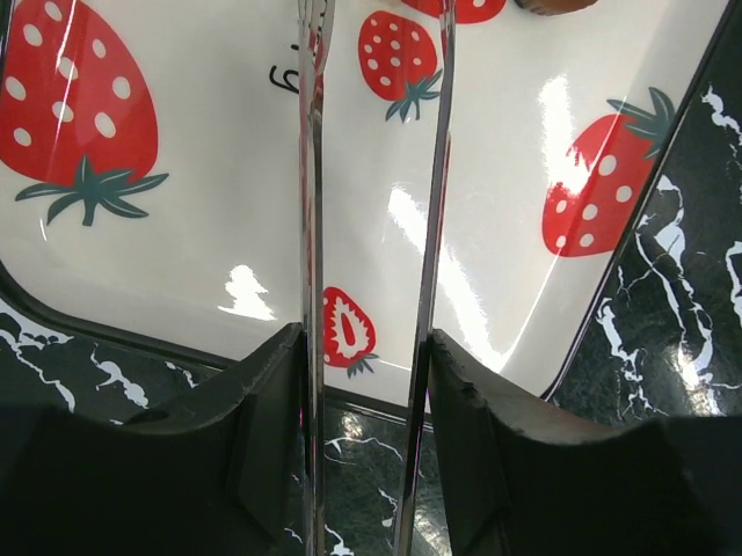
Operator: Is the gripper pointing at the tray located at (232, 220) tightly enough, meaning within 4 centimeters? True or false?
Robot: False.
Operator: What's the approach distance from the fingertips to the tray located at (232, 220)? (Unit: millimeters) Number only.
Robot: 65
